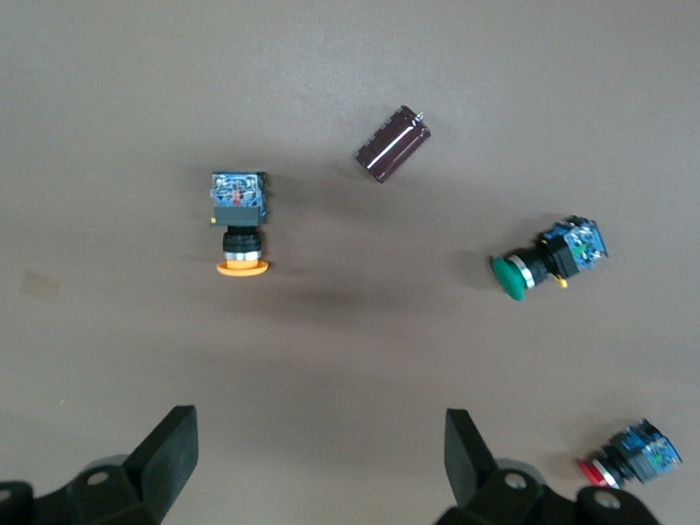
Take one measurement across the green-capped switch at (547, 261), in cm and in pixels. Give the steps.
Physical size ~ 8.2 cm
Opposite edges: (503, 287), (600, 231)
Size in the image = sqrt((600 - 503)**2 + (287 - 231)**2) = 112 px
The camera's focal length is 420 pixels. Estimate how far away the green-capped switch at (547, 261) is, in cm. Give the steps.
Depth = focal length * physical size / size in the image = 420 * 8.2 / 112 = 30.7 cm
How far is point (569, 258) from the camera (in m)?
0.32
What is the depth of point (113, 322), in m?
0.37
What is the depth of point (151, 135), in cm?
32.2
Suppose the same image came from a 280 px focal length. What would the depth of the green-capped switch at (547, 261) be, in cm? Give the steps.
Depth = focal length * physical size / size in the image = 280 * 8.2 / 112 = 20.5 cm
